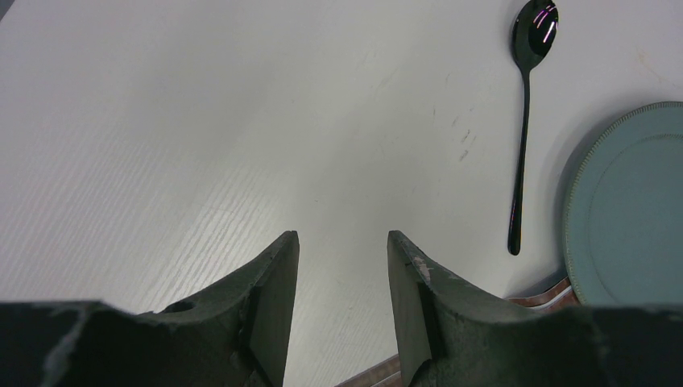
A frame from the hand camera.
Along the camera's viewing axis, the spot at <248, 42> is 26.1 cm out.
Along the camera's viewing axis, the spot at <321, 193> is 26.8 cm out.
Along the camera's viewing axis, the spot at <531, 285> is 29.4 cm out.
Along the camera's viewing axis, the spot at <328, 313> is 26.7 cm out.
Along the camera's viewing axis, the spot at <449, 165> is 28.4 cm out.
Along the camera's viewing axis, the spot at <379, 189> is 27.5 cm out.
